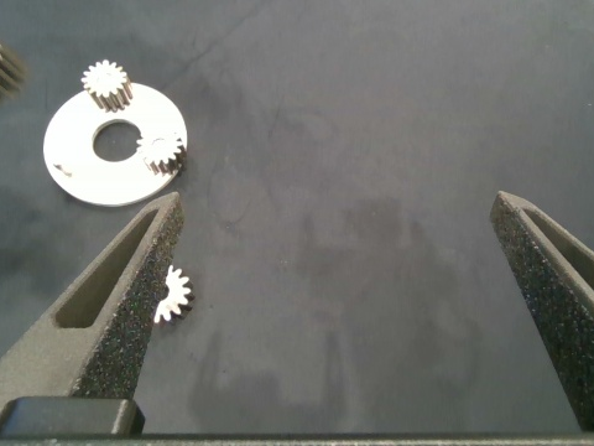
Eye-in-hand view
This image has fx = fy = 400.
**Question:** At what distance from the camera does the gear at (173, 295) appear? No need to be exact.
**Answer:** 35 cm

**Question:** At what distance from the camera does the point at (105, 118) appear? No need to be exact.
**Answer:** 41 cm

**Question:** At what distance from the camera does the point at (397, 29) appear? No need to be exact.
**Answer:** 50 cm

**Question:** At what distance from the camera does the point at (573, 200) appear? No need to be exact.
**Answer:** 44 cm

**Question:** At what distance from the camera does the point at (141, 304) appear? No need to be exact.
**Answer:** 9 cm

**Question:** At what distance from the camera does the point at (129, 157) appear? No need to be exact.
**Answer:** 41 cm

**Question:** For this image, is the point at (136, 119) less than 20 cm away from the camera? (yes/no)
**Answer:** No

